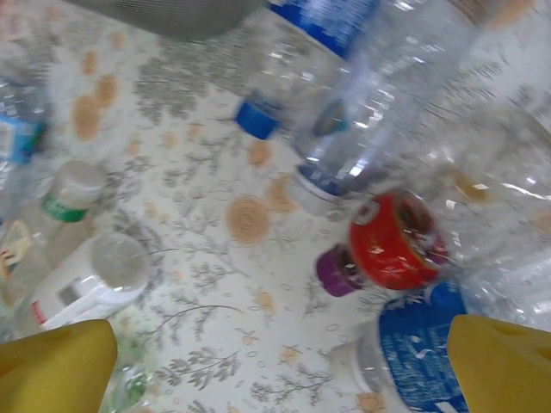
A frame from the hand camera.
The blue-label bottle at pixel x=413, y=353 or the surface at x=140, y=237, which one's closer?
The blue-label bottle at pixel x=413, y=353
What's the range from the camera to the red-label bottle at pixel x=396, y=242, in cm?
17.3cm
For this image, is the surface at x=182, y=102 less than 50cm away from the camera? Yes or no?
Yes
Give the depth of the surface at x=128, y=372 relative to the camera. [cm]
32.3cm
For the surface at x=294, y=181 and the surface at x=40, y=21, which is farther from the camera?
The surface at x=40, y=21
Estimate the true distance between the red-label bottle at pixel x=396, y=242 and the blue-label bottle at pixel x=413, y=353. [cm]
5.6cm
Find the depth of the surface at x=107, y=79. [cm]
33.0cm
